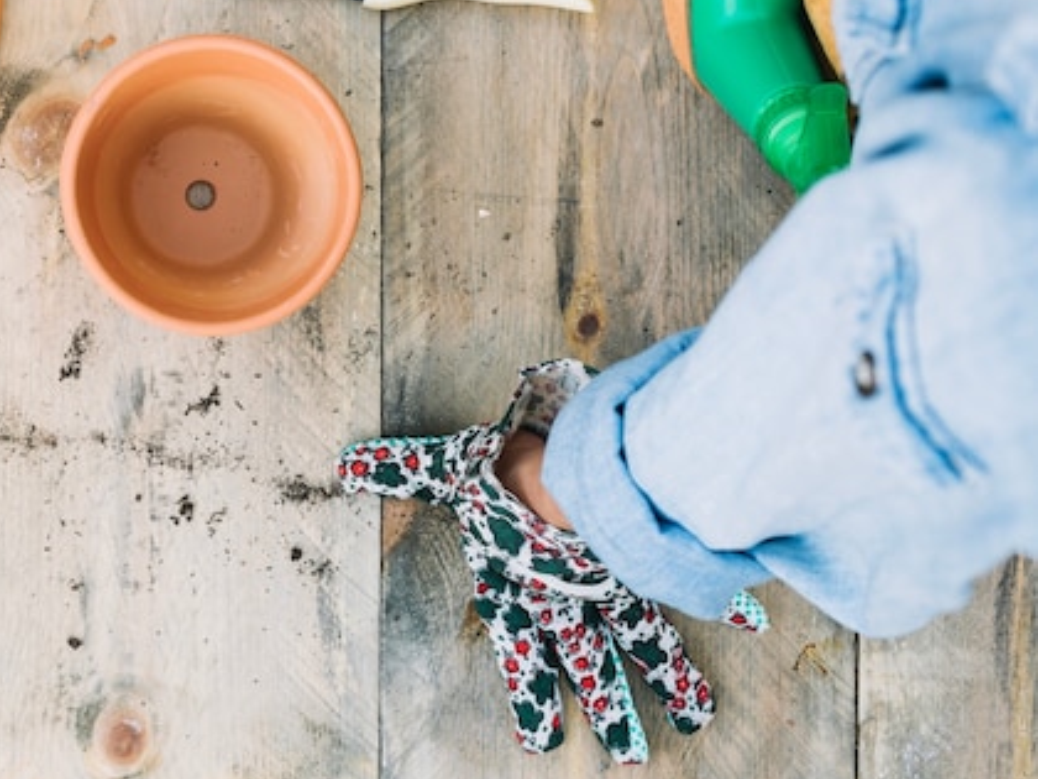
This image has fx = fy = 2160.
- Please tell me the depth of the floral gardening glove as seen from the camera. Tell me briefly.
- The depth is 1003 mm.
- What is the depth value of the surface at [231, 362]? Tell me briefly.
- The camera is 1044 mm from the surface at [231, 362].
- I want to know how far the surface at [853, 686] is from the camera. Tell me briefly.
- It's roughly 1065 mm from the lens.
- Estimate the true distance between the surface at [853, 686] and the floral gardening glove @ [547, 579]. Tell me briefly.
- Around 182 mm.
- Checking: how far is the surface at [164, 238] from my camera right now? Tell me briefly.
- 1023 mm or so.
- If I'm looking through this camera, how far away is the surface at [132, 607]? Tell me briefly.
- It's roughly 1046 mm from the lens.
